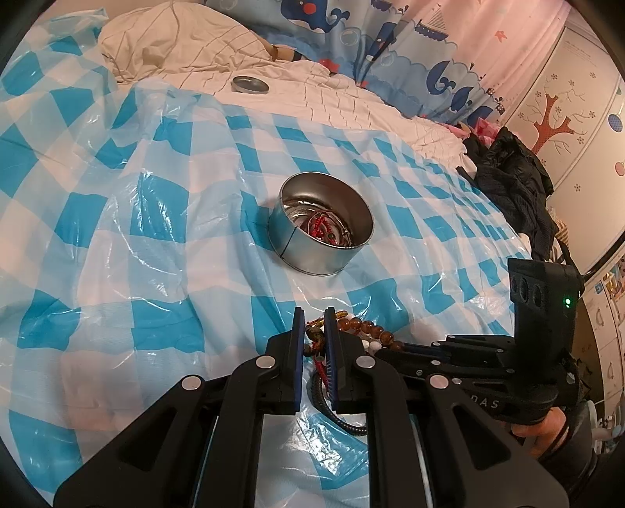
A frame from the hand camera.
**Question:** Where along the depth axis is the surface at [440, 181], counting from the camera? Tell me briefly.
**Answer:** The camera sees the surface at [440, 181] at a depth of 53.4 centimeters.

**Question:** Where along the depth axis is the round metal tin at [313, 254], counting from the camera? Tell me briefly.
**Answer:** The camera sees the round metal tin at [313, 254] at a depth of 21.1 centimeters.

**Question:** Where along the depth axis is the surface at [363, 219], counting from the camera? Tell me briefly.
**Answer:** The camera sees the surface at [363, 219] at a depth of 25.1 centimeters.

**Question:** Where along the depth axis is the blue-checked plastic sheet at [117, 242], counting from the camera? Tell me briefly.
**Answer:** The camera sees the blue-checked plastic sheet at [117, 242] at a depth of 14.3 centimeters.

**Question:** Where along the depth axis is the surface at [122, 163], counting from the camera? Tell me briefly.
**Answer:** The camera sees the surface at [122, 163] at a depth of 19.8 centimeters.

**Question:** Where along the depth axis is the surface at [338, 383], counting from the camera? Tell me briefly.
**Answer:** The camera sees the surface at [338, 383] at a depth of 7.0 centimeters.

